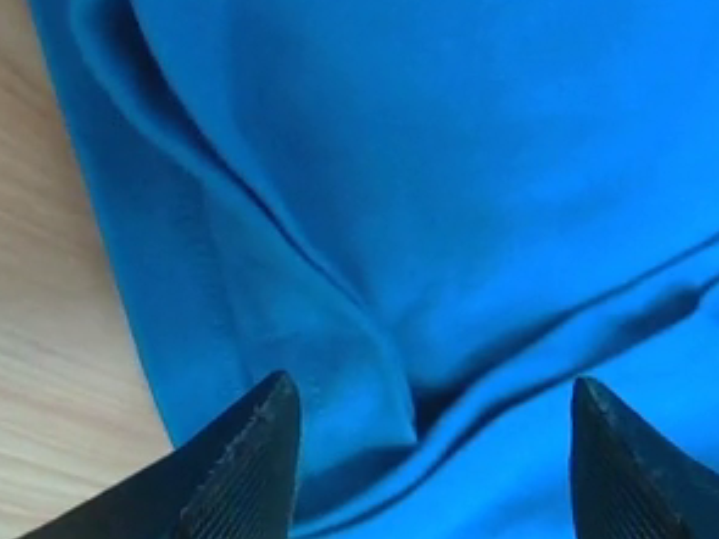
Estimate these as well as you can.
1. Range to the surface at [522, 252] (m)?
Roughly 0.163 m.
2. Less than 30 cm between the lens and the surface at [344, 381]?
Yes.
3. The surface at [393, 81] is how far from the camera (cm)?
Roughly 14.0 cm.
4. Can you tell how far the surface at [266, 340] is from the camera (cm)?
Roughly 15.7 cm.
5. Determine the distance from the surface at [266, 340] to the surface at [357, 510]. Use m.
Roughly 0.040 m.
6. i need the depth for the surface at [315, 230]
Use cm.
Roughly 14.9 cm.
